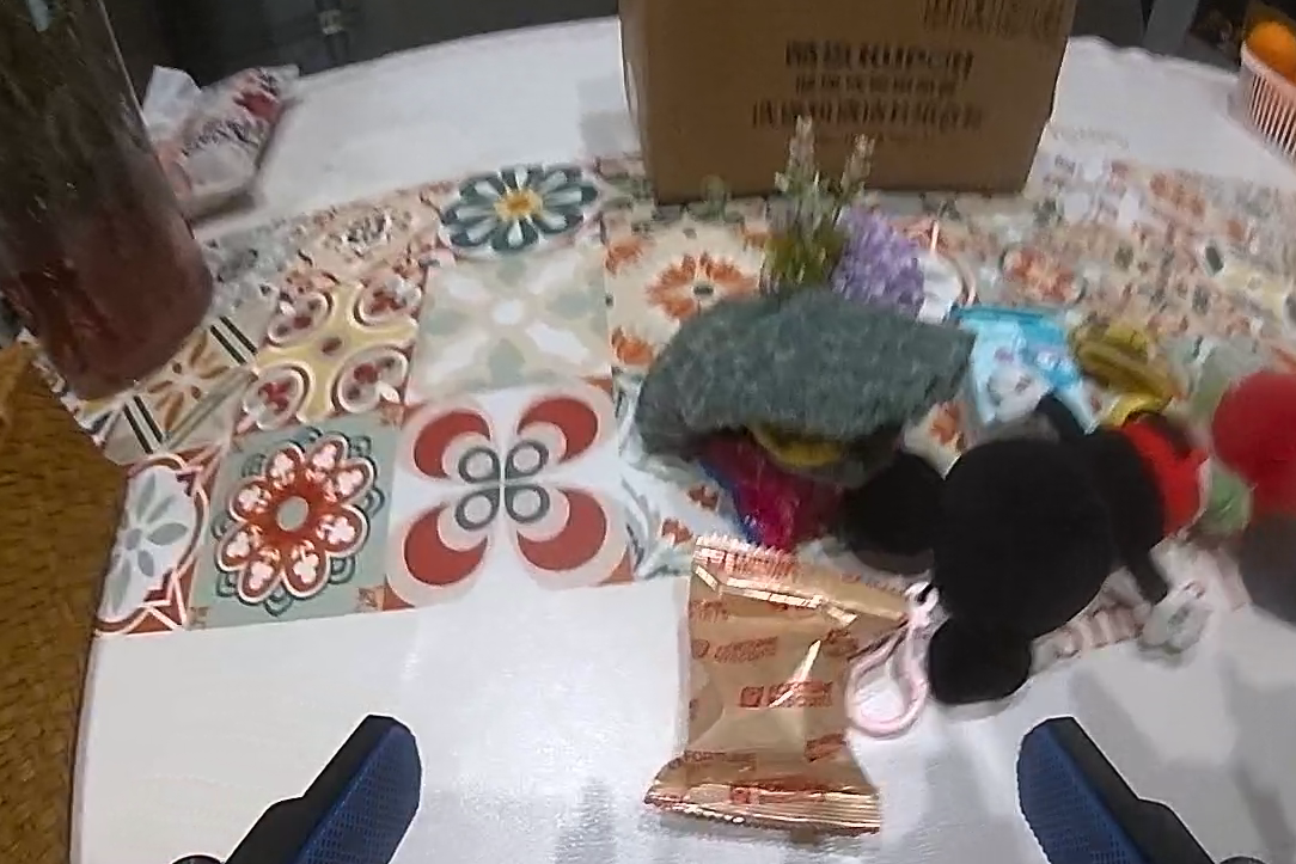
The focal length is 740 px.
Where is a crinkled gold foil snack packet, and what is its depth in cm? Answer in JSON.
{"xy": [772, 691], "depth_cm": 19.6}
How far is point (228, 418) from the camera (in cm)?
29.5
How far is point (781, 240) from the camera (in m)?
0.266
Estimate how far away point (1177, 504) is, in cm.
21.5
